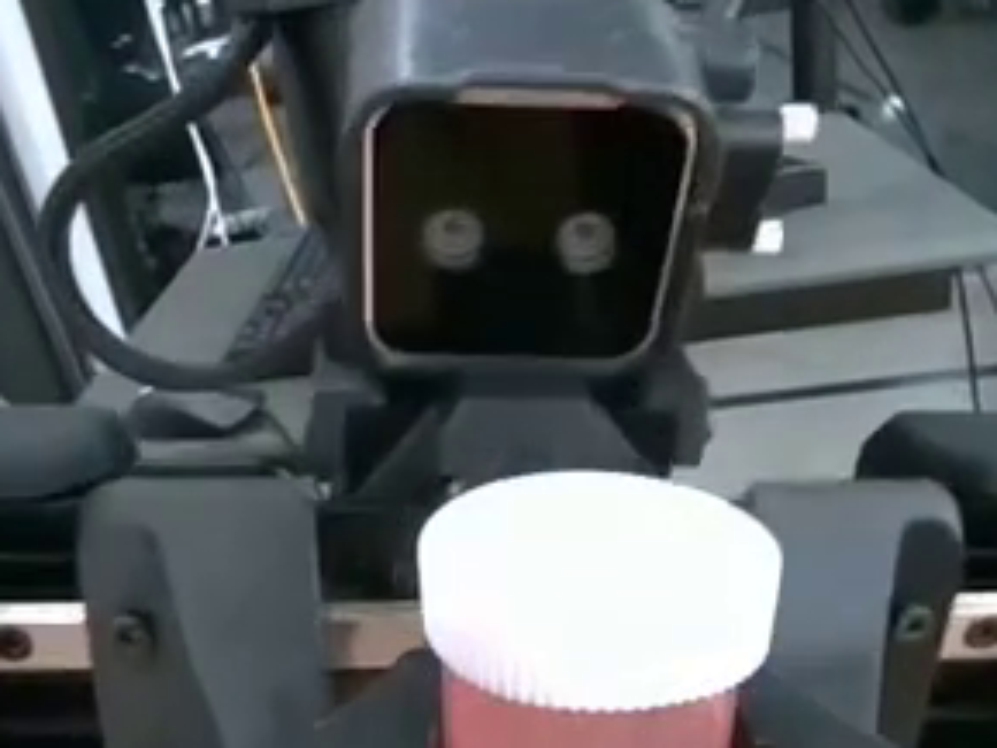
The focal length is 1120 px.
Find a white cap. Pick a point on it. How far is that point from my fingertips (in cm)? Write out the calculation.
Where the fingertips would meet: at (581, 687), depth: about 10.9 cm
White cap: at (601, 573), depth: about 8.7 cm
Ahead = object depth - fingertip depth = 8.7 - 10.9 = -2.2 cm
Right of the fingertips: about -0.1 cm
Down from the fingertips: about -1.3 cm
Straight-line distance = sqrt(ahead^2 + right^2 + down^2) = sqrt((-2.2)^2 + (-0.1)^2 + (-1.3)^2) = 2.6 cm
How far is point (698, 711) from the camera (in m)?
0.082
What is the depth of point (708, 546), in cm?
9.1
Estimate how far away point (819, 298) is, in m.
0.810
